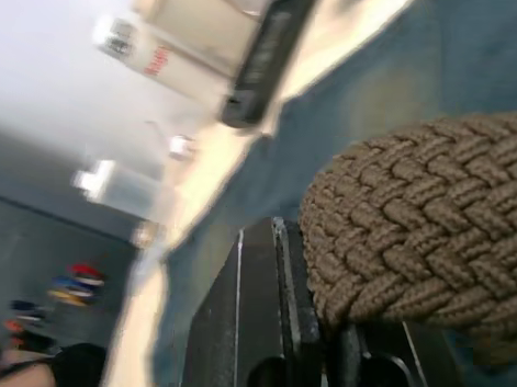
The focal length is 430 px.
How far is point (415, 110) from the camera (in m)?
0.303
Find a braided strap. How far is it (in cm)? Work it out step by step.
Pixel: (479, 225)
Endpoints: (461, 331), (482, 116)
Size in the image = sqrt((482 - 461)**2 + (331 - 116)**2) = 216 px
Real size ~ 3.1 cm
Distance = focal length * real size / size in the image = 430 * 3.1 / 216 = 6.2 cm
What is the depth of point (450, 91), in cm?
27.2
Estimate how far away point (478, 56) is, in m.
0.258
